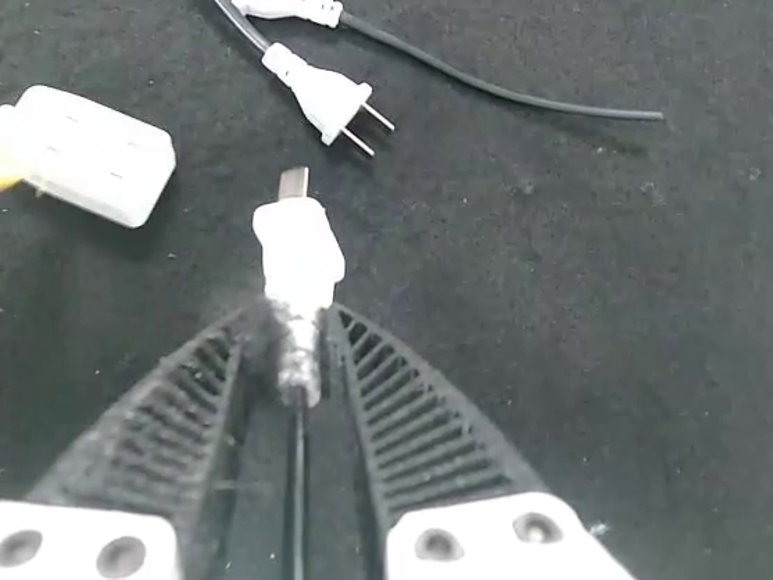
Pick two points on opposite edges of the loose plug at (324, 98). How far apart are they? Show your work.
True size: about 2.0 cm
Edges: (304, 114), (349, 79)
Size in the image = sqrt((349 - 304)^2 + (114 - 79)^2) = 57 px
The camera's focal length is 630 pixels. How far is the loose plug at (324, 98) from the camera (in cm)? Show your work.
Distance = focal length * true size / size in the image = 630 * 2.0 / 57 = 22.1 cm
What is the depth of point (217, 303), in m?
0.21
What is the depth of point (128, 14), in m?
0.23
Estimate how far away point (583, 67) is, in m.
0.25
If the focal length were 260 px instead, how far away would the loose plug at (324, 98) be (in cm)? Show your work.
Distance = focal length * true size / size in the image = 260 * 2.0 / 57 = 9.1 cm
